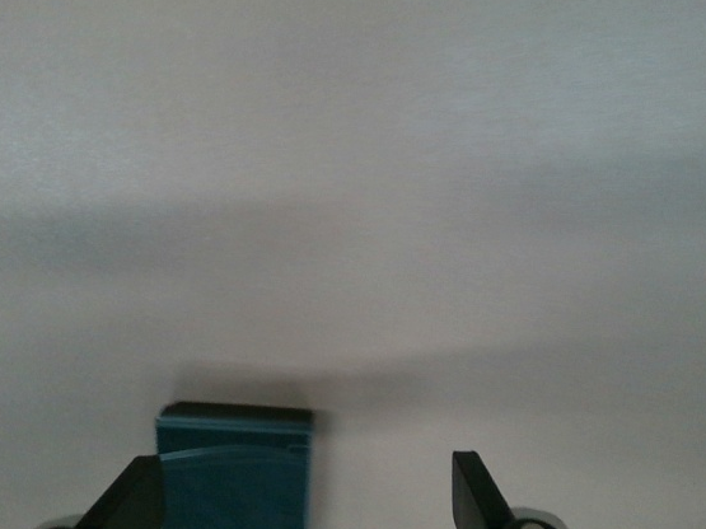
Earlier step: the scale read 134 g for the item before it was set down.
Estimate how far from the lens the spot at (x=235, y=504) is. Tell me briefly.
That's 22.1 centimetres.
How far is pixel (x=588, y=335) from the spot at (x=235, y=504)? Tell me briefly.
I get 17.9 centimetres.
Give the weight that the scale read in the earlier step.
134 g
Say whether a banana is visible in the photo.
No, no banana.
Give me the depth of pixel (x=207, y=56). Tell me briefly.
About 20.2 centimetres.
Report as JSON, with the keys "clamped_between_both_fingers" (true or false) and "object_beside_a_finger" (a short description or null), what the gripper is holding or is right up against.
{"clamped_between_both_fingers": false, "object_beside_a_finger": "dark teal boxy object"}
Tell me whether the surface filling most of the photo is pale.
Yes, most of the photo is a pale grey surface.
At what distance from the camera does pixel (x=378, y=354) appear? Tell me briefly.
The camera is 22.6 centimetres from pixel (x=378, y=354).
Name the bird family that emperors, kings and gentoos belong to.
Penguins
